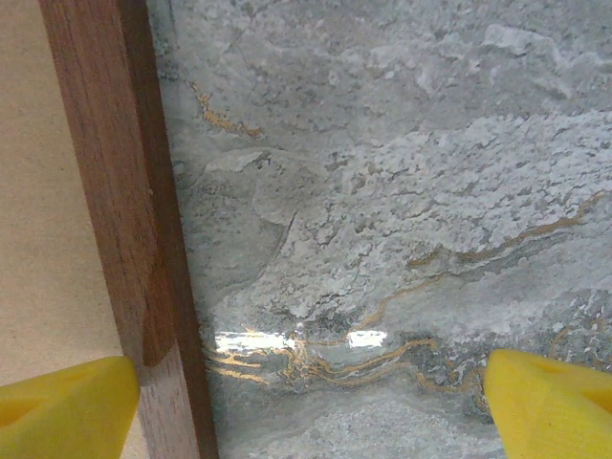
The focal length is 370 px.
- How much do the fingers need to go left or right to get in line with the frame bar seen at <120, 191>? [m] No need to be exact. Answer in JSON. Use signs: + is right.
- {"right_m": -0.04}
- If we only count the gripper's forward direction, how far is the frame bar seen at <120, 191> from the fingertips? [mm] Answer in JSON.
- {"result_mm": 13}
